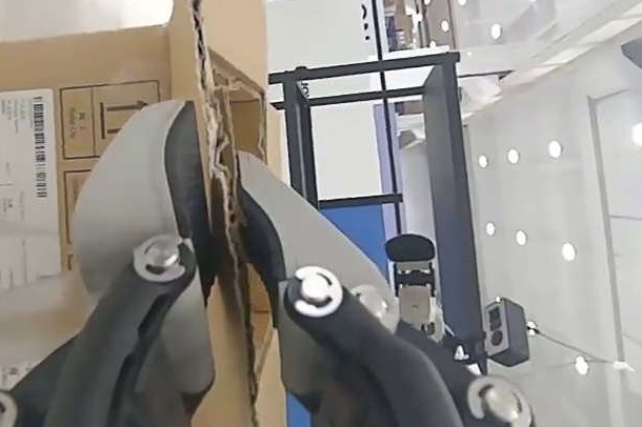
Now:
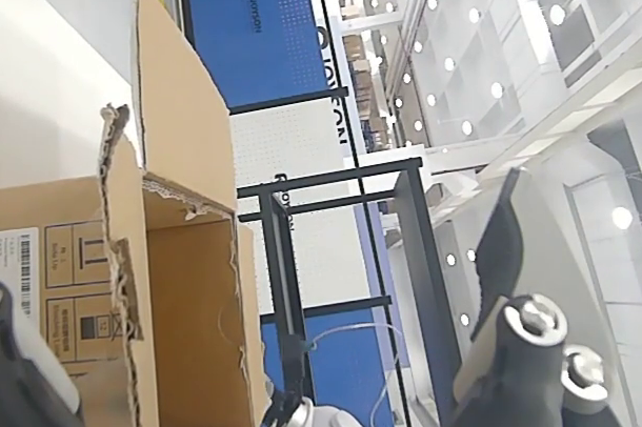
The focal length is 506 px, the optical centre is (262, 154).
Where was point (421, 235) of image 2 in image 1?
[449, 134]
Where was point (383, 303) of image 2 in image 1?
[394, 201]
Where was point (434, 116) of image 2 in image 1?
[462, 16]
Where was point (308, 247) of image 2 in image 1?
[323, 142]
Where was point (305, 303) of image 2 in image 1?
[321, 195]
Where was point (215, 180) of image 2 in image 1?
[249, 55]
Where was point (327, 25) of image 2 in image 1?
out of view
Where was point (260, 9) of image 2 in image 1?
out of view
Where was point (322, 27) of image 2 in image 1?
out of view
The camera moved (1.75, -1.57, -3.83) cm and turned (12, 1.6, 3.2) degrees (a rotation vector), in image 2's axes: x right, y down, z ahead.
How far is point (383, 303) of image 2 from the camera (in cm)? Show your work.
Same point in image 1: (394, 201)
Lens distortion: small
With the camera's turn undone = (394, 201) rotated by (-12, -1.6, -3.2) degrees = (390, 303)
Shift in x = 390 - 383 = 7 px, too small to triangulate
Depth by eye ≈ 314.8 cm
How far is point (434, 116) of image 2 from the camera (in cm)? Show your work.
Same point in image 1: (462, 16)
Lens distortion: small
With the camera's turn undone = (462, 16) rotated by (-12, -1.6, -3.2) degrees = (434, 116)
Shift in x = 434 - 434 = 0 px, too small to triangulate
Depth by eye ≈ 656.2 cm
